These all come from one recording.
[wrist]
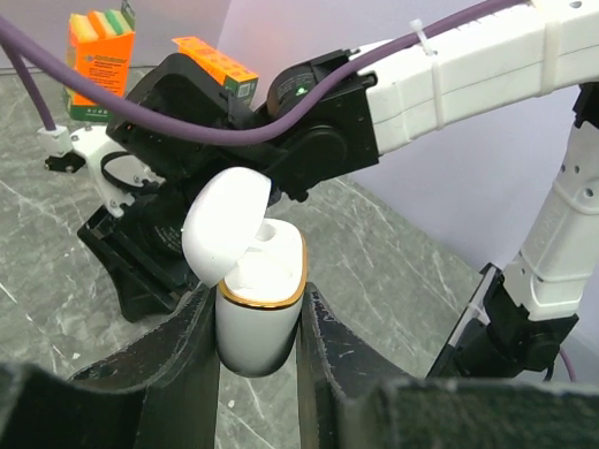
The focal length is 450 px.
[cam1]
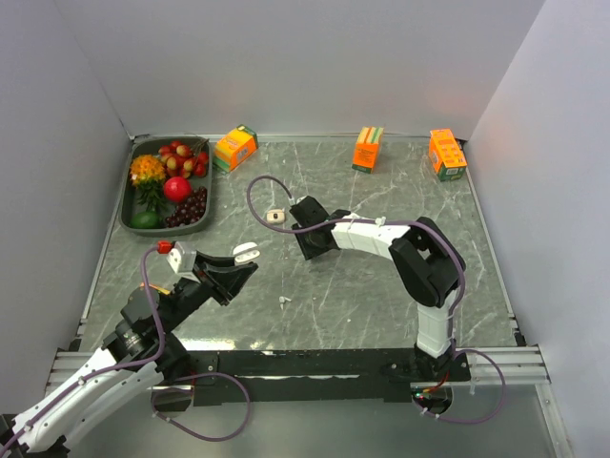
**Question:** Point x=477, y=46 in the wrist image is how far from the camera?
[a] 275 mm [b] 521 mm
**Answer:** a

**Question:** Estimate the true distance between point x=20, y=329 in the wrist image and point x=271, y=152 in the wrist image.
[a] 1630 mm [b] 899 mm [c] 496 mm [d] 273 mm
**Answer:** d

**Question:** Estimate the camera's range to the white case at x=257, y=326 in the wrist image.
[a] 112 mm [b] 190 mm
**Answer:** a

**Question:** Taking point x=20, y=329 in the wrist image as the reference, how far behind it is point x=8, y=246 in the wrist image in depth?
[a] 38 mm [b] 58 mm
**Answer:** b

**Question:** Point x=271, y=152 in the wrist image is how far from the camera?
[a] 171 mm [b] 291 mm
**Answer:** b

